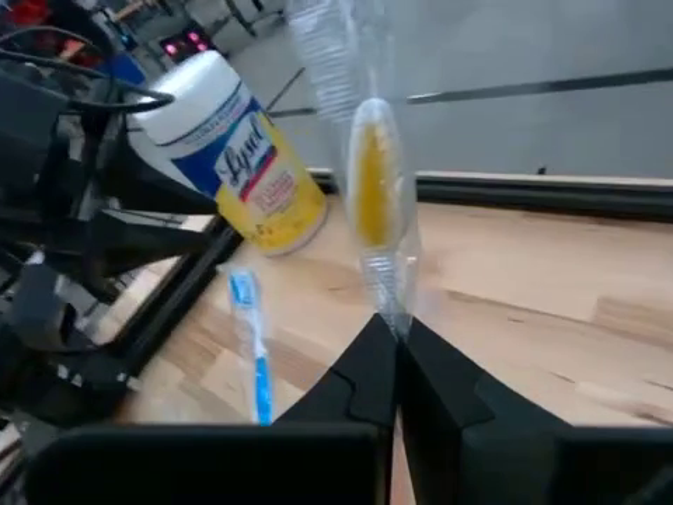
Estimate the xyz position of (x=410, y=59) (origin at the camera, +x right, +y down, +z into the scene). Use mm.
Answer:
(464, -1211, 2837)

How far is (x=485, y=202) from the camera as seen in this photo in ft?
1.403

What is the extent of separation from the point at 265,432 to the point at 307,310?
43.1cm

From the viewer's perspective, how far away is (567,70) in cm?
195.9

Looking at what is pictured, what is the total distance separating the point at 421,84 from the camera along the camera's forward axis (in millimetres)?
2551

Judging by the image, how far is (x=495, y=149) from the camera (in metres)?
1.869

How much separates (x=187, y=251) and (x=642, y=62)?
2092mm

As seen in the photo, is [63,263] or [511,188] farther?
[511,188]

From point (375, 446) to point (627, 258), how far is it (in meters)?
0.358

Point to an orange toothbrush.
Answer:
(372, 177)

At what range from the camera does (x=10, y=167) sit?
0.798 feet

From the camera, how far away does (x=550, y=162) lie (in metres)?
1.663

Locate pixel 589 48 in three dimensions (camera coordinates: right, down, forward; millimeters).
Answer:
(1134, -914, 1986)

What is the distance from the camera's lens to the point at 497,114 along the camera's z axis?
2.019 m

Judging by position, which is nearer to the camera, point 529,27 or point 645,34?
point 645,34

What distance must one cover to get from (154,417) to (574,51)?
7.485ft

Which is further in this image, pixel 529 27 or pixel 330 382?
pixel 529 27

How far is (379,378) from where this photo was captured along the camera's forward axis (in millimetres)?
72
